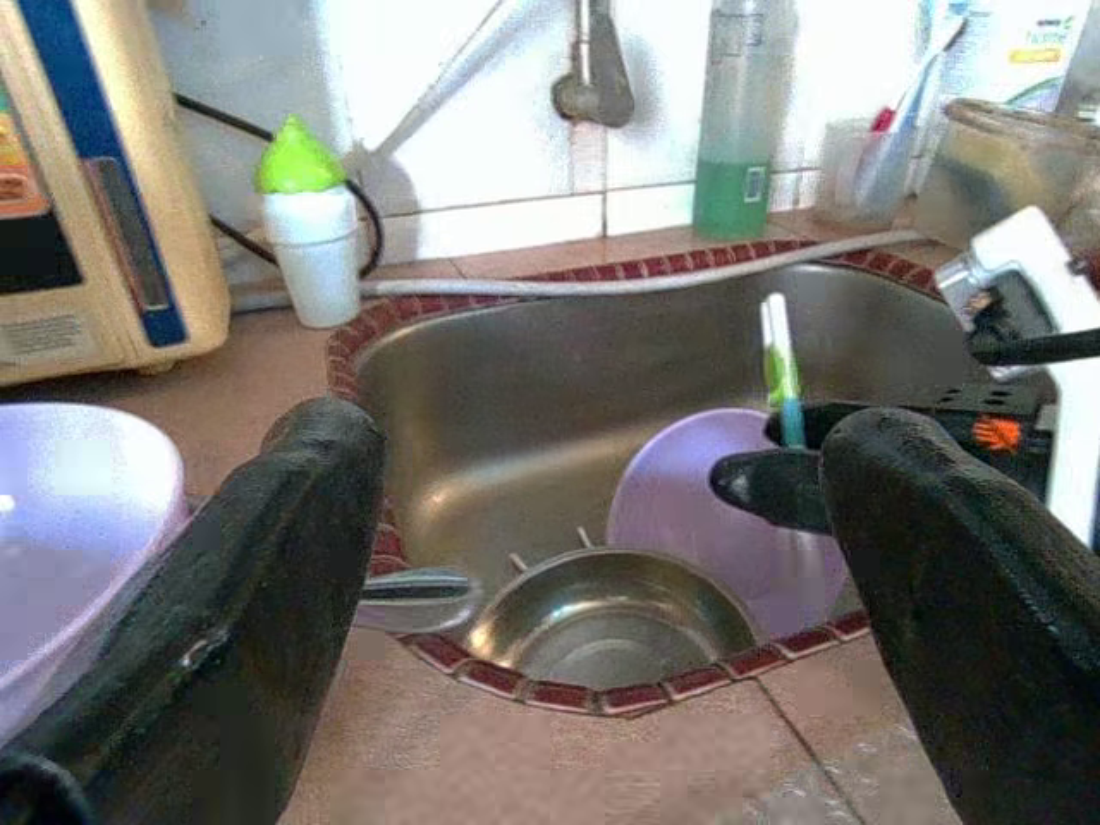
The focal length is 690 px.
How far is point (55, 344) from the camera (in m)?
0.321
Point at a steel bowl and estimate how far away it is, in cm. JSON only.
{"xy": [602, 619], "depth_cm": 38.7}
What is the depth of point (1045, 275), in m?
0.192
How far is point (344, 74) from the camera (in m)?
0.460
